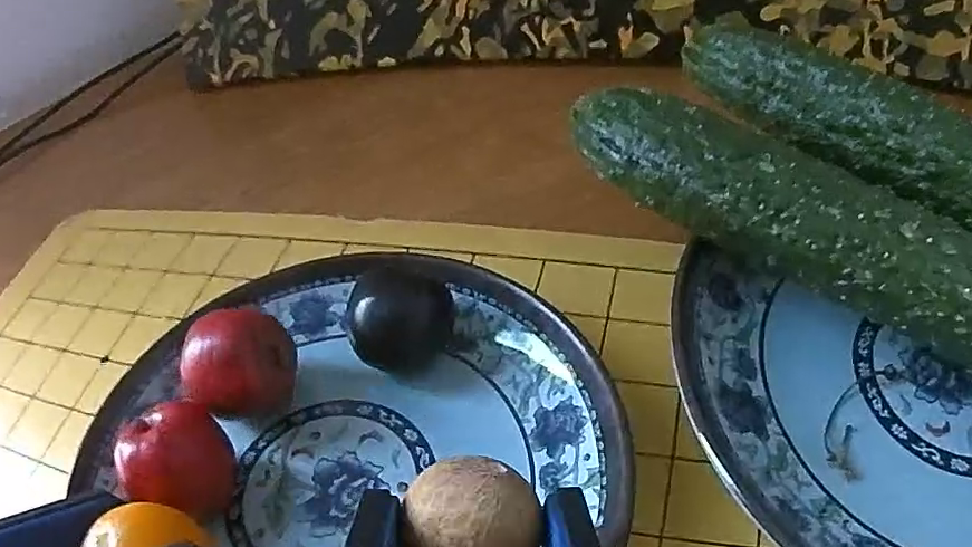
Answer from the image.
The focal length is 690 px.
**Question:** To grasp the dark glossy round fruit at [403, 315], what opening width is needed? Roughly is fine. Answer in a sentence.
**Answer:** That'd be about 3 centimeters.

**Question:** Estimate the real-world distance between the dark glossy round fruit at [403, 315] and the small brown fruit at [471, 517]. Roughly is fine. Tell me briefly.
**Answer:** Somewhere around 8 centimeters.

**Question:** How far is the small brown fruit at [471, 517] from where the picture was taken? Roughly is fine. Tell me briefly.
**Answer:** Close to 11 centimeters.

